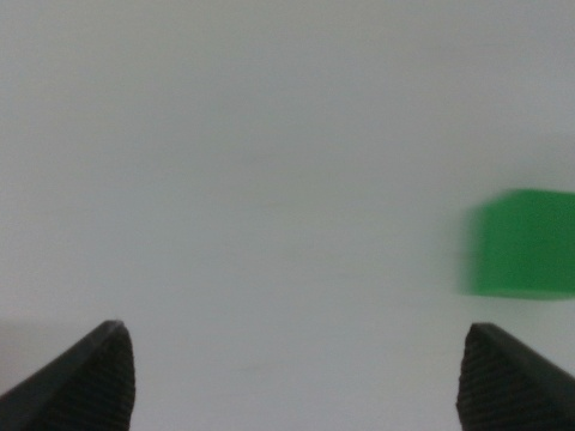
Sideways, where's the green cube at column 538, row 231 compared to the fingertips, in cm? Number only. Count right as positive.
+12.6
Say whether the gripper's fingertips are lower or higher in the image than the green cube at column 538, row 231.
lower
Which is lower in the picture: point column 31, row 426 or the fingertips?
point column 31, row 426
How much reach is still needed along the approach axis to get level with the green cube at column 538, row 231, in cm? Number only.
14.9
